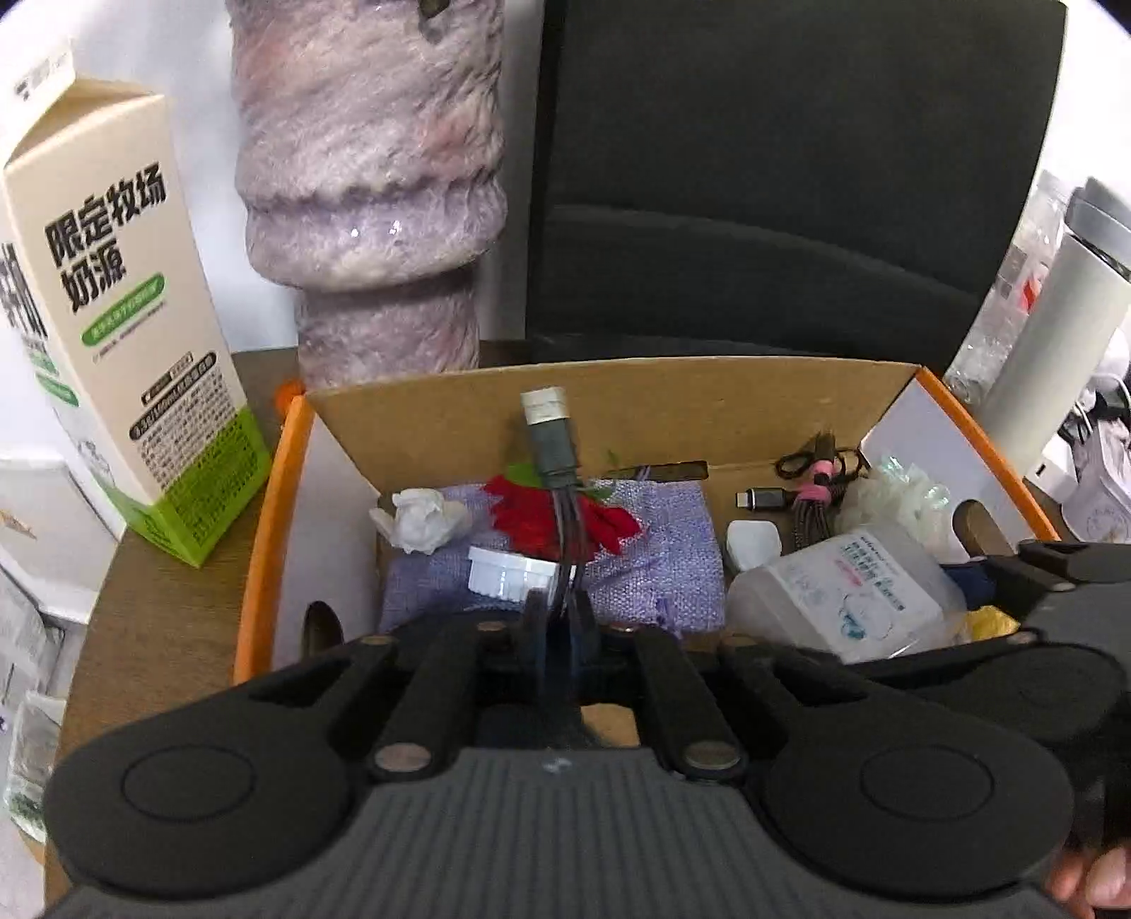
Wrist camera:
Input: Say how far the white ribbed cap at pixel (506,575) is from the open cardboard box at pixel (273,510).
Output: 3.2 in
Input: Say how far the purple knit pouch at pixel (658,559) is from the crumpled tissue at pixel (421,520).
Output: 3.5 in
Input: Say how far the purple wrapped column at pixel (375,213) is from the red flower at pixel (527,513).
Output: 5.2 in
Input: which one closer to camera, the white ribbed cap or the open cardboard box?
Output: The open cardboard box
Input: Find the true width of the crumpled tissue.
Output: 1.2 in
